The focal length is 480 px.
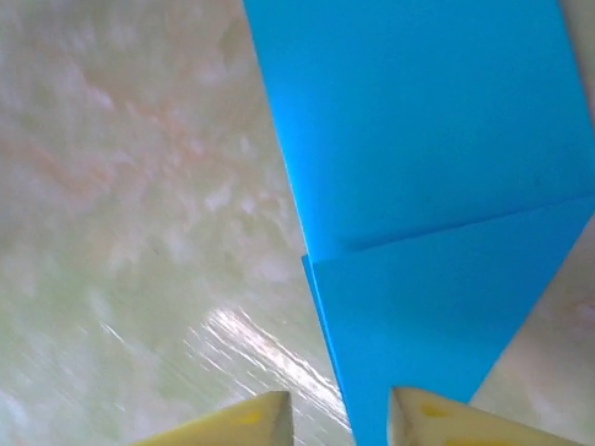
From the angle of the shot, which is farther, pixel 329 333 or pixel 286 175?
pixel 286 175

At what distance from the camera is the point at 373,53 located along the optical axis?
0.155 m

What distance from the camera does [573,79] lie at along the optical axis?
0.142m

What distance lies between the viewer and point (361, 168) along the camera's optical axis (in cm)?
15.7

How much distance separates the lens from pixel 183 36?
0.695 ft

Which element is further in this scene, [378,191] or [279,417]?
[378,191]

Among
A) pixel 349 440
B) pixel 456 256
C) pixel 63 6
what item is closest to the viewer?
pixel 456 256

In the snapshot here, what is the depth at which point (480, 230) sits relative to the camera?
147mm

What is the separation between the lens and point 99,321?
224 millimetres

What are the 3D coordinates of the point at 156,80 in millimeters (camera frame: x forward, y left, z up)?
(217, 63, 64)

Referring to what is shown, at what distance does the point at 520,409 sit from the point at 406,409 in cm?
9.0

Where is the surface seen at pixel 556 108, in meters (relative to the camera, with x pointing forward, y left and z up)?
(0.143, -0.081, 0.036)

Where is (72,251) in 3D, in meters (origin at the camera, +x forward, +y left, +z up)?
(0.234, 0.106, -0.014)

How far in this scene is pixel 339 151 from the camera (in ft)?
0.522

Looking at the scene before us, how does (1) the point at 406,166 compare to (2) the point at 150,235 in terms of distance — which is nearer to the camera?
(1) the point at 406,166

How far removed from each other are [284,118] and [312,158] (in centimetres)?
1.7

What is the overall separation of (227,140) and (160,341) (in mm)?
91

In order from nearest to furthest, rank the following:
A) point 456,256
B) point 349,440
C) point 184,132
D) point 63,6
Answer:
point 456,256 → point 349,440 → point 184,132 → point 63,6

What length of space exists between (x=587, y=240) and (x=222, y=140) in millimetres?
140

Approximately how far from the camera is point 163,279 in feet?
0.688

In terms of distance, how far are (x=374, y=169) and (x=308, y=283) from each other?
0.046m

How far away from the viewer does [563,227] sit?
0.142 metres

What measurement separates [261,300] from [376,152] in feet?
0.244
